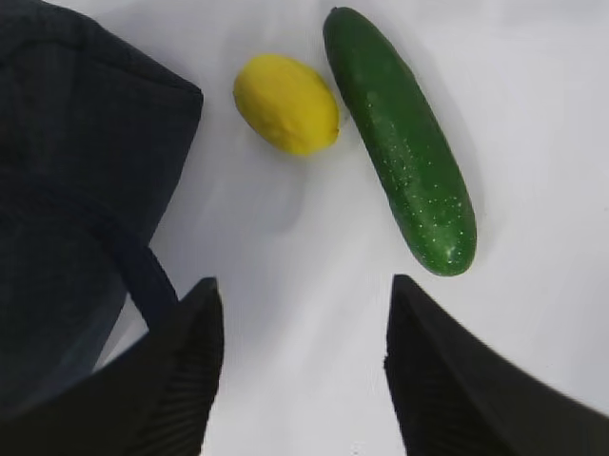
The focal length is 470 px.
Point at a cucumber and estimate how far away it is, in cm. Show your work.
Location: (413, 161)
Endpoints: (369, 152), (436, 123)
Size in the image = √((436 - 369)² + (152 - 123)²) = 73 px
Real size ≈ 4.4 cm
Depth = focal length · real size / size in the image = 470 · 4.4 / 73 = 28.3 cm
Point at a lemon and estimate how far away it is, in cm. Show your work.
Location: (284, 100)
Endpoints: (247, 63), (329, 144)
Size in the image = √((329 - 247)² + (144 - 63)²) = 115 px
Real size ≈ 7.2 cm
Depth = focal length · real size / size in the image = 470 · 7.2 / 115 = 29.4 cm
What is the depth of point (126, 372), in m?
0.076
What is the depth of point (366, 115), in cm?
28.7
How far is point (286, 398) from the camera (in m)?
0.329
